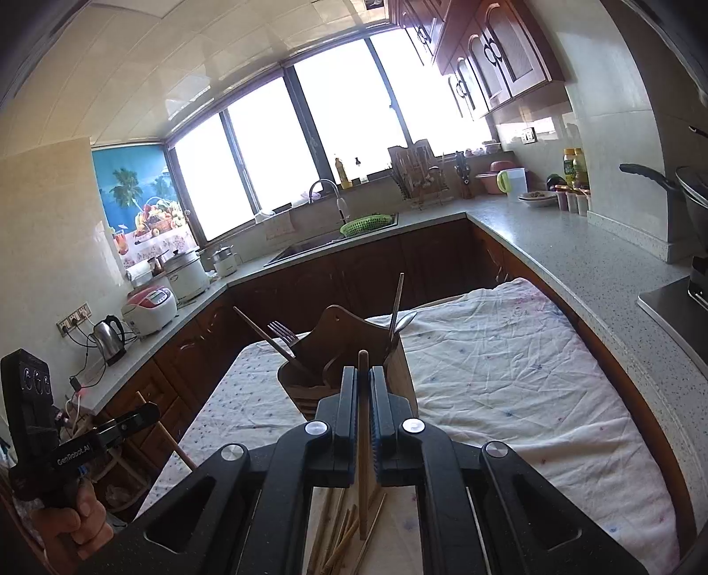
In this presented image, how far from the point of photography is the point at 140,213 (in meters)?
1.518

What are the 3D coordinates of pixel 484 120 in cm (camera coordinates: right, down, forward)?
(89.0, -130.3, 147.3)

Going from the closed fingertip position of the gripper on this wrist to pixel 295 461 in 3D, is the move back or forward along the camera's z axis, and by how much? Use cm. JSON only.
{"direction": "back", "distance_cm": 6.6}

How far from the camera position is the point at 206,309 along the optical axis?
1.343 meters

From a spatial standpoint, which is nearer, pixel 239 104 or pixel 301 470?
pixel 301 470

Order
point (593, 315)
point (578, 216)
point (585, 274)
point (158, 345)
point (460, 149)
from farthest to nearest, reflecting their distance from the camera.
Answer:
point (460, 149) > point (158, 345) > point (578, 216) > point (585, 274) > point (593, 315)

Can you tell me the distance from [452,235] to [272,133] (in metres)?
1.610

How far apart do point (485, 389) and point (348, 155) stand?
6.029 feet

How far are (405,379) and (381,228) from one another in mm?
1125

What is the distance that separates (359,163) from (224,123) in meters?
1.270

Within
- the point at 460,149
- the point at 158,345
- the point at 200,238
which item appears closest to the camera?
the point at 158,345

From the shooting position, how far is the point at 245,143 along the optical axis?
1.813 metres

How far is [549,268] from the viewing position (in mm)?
467

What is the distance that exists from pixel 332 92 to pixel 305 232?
111.2 cm

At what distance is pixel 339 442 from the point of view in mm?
76

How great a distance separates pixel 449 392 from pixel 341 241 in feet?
3.690

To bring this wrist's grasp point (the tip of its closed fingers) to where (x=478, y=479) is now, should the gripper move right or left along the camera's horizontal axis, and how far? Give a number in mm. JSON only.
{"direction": "right", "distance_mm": 34}

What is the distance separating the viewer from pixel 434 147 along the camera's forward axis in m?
1.648

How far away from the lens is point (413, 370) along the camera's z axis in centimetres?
44.6

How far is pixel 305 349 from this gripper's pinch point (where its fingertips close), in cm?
23.9

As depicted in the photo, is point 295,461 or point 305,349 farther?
point 305,349

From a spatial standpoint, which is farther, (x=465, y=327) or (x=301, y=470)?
(x=465, y=327)

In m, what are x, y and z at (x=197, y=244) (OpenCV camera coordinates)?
(-1.504, -0.546, 2.169)

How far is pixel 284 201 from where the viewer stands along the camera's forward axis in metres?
2.005

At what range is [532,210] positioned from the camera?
0.875m

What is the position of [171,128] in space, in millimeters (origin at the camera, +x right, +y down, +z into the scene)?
(-1726, -1601, 1657)

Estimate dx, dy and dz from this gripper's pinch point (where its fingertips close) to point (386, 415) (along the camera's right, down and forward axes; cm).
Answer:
(0.8, 0.1, -4.3)
